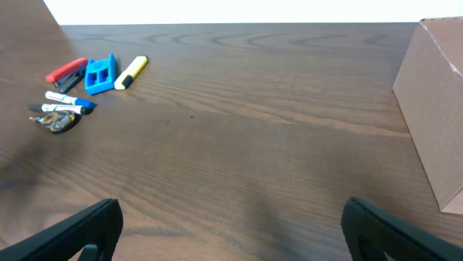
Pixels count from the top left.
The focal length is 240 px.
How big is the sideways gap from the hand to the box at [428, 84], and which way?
right 205 mm
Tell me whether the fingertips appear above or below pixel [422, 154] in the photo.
below
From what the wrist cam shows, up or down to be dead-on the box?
up
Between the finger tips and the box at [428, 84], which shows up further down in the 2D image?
the finger tips
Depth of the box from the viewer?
roughly 240 mm
